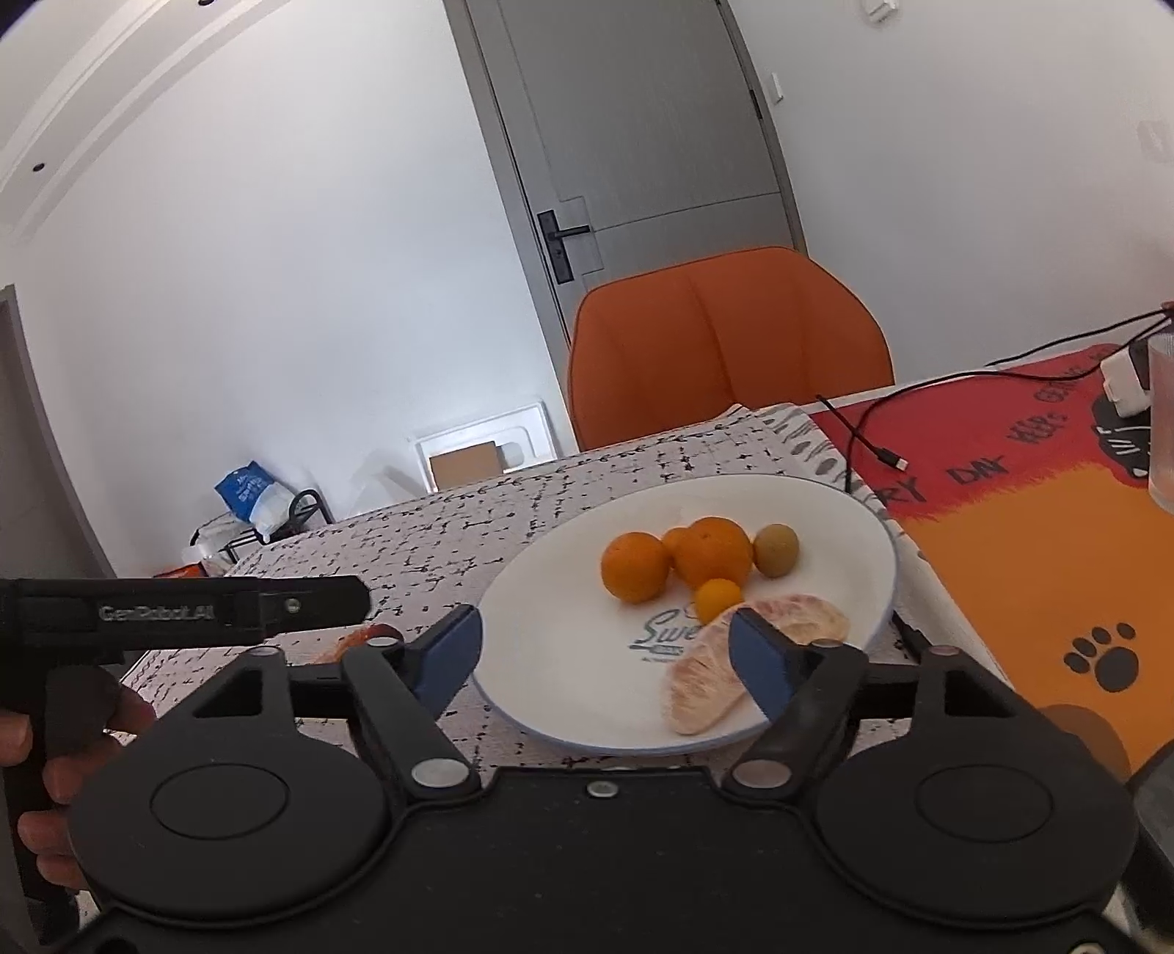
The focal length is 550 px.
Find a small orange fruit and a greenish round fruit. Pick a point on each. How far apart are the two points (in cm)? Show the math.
Small orange fruit: at (717, 600), depth ≈ 24.6 cm
Greenish round fruit: at (776, 549), depth ≈ 26.9 cm
Difference across the image ≈ 4.1 cm
Depth difference = 26.9 − 24.6 = 2.3 cm
Distance = √(difference across the image² + depth difference²) = √(4.1² + 2.3²) = 4.7 cm
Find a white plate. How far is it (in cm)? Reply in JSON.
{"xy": [844, 514], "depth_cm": 26.0}
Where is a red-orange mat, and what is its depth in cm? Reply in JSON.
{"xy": [1028, 514], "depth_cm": 26.2}
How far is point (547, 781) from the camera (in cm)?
5.6
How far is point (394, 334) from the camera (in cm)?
169.0
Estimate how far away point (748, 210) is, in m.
1.530
